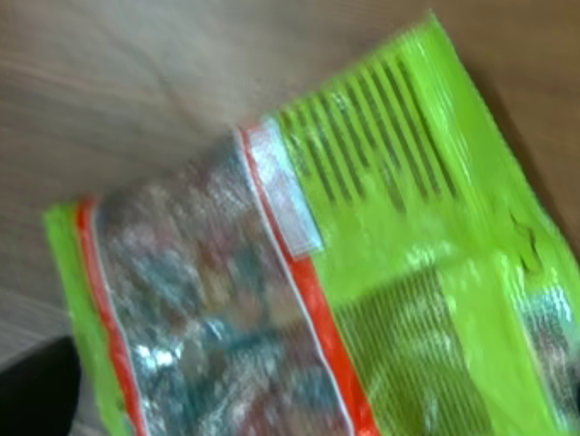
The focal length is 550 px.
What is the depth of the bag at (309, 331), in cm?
20.1
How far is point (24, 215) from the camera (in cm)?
22.9
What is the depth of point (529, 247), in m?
0.182
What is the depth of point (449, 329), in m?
0.186
